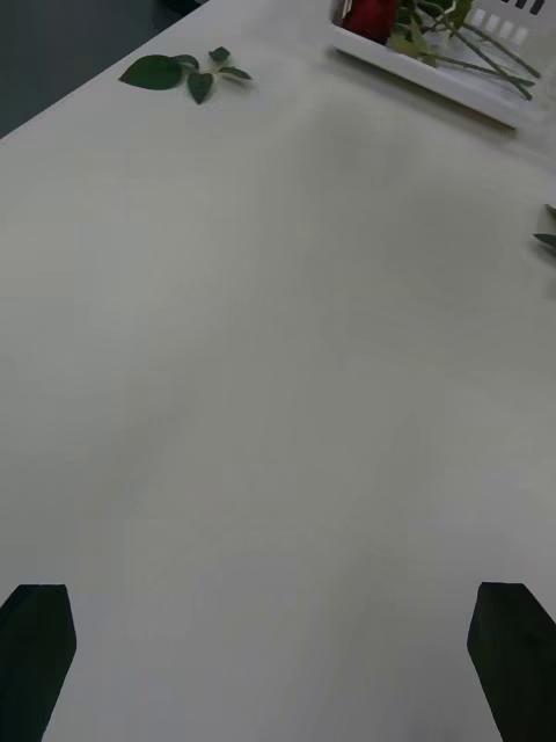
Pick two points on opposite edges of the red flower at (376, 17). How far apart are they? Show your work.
Actual span ≈ 6.3 cm
Edge pixels: (351, 9), (392, 23)
Apparent span = √((392 - 351)² + (23 - 9)²) = 43 px
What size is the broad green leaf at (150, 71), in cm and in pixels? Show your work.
Actual span ≈ 6.7 cm
Edge pixels: (125, 71), (181, 71)
Apparent span = 181 - 125 = 56 px
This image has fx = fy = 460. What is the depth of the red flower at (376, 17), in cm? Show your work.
Depth = focal length × actual span / apparent span = 460 × 6.3 / 43 = 67.4 cm
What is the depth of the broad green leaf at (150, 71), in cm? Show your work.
Depth = focal length × actual span / apparent span = 460 × 6.7 / 56 = 55.0 cm
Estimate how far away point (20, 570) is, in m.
0.289
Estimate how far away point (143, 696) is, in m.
0.270
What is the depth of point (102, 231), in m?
0.429
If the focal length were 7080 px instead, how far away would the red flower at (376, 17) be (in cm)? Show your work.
Depth = focal length × actual span / apparent span = 7080 × 6.3 / 43 = 1037.3 cm
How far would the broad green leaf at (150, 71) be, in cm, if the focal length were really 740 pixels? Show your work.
Depth = focal length × actual span / apparent span = 740 × 6.7 / 56 = 88.5 cm
